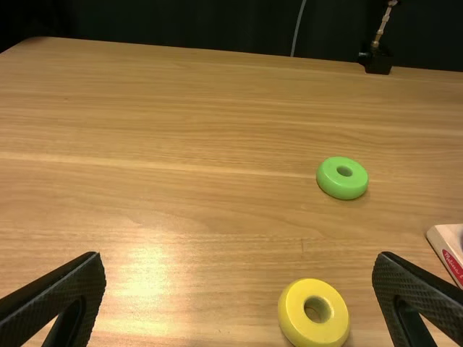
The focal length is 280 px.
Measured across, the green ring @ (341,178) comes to 0.05 m.
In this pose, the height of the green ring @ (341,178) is 0.02 m.
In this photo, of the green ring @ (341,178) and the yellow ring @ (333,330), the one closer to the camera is the yellow ring.
